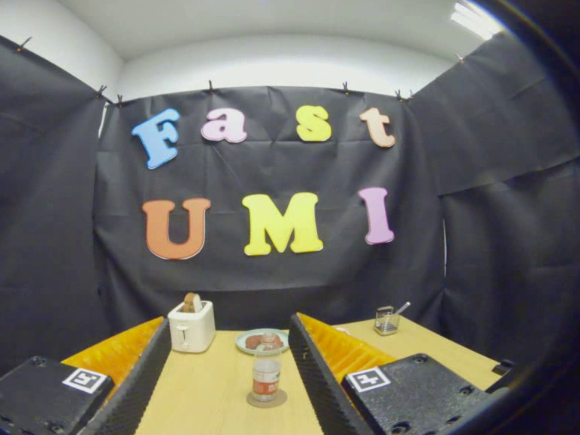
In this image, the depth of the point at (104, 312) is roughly 82 centimeters.
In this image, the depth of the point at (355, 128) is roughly 127 centimeters.
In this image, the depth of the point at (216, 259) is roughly 100 centimeters.
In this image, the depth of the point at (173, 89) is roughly 121 centimeters.
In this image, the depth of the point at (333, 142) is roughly 124 centimeters.
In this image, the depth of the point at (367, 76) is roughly 162 centimeters.
